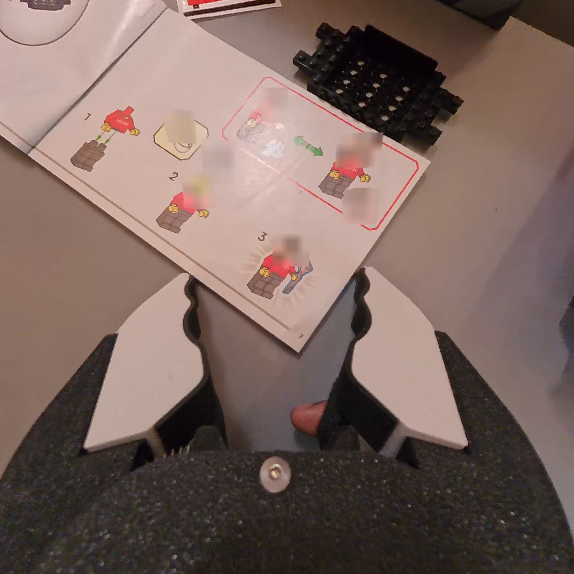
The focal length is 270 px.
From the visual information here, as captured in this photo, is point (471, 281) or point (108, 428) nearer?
point (108, 428)

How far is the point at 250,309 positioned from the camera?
5.47 inches

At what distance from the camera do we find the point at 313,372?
0.13 metres

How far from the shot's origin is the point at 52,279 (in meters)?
0.14

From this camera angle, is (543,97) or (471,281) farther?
(543,97)

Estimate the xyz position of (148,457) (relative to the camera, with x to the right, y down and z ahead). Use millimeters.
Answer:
(-32, 39, 60)

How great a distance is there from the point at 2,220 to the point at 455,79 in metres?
0.28

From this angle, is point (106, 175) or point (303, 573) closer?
point (303, 573)

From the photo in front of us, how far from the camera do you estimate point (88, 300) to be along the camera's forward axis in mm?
138

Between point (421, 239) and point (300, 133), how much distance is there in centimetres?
9.2

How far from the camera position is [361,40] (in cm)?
16.4

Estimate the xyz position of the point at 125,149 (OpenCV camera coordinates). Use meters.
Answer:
(-0.094, -0.080, 0.154)

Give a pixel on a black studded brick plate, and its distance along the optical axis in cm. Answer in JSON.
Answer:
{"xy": [378, 83], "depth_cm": 16.1}

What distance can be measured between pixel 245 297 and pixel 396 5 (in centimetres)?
21.1

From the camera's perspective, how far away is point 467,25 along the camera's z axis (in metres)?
0.17

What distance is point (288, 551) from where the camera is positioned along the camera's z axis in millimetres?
40

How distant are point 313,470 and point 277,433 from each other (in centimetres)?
8.8

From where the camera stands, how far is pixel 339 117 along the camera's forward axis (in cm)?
15.9
